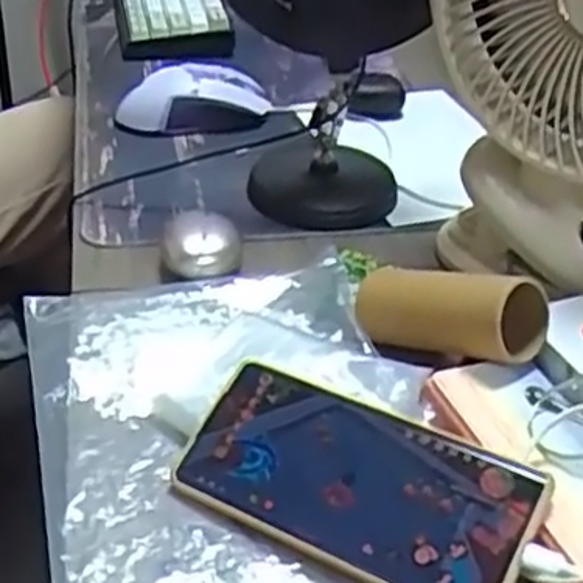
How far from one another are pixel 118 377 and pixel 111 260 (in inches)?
4.99

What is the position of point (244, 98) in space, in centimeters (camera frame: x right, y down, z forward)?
(-3.9, -16.1, 79.2)

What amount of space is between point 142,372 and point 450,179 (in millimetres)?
340

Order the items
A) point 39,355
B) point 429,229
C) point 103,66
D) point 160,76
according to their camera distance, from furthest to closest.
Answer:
point 103,66 > point 160,76 > point 429,229 > point 39,355

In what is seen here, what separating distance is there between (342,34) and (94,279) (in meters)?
0.226

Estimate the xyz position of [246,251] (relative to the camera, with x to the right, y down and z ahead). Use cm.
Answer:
(-3.0, -2.7, 62.8)

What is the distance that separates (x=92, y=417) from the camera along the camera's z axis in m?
0.494

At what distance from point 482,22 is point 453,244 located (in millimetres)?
143

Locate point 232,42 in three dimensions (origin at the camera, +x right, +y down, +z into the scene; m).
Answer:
(-0.058, -0.241, 0.920)

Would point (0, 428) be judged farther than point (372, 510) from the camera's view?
Yes

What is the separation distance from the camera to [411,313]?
1.685 feet

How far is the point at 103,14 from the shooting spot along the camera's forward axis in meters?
1.011

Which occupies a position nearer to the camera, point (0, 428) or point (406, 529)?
point (406, 529)

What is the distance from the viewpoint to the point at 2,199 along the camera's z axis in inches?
44.60

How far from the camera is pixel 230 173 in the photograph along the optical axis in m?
0.705

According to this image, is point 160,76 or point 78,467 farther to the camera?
point 160,76

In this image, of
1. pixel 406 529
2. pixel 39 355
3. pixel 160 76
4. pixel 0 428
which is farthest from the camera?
pixel 0 428

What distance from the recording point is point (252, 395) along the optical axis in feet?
1.547

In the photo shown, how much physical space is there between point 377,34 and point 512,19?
0.362ft

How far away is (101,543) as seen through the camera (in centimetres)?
42.5

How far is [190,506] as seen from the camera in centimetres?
44.7

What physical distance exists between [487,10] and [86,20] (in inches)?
22.95

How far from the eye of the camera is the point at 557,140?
1.825 feet
